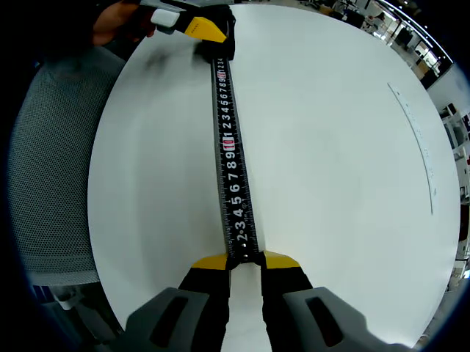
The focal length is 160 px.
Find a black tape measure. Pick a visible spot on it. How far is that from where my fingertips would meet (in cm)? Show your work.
Where the fingertips would meet: pixel (244, 251), depth ≈ 12.5 cm
Black tape measure: pixel (233, 188), depth ≈ 12.1 cm
Ahead = object depth - fingertip depth = 12.1 - 12.5 = -0.4 cm
Right of the fingertips ≈ -0.9 cm
Down from the fingertips ≈ -5.5 cm
Distance = sqrt(ahead^2 + right^2 + down^2) = sqrt((-0.4)^2 + (-0.9)^2 + (-5.5)^2) = 5.6 cm
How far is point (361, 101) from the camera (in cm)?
16.2
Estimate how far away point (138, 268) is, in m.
0.123
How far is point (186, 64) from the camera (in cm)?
17.9
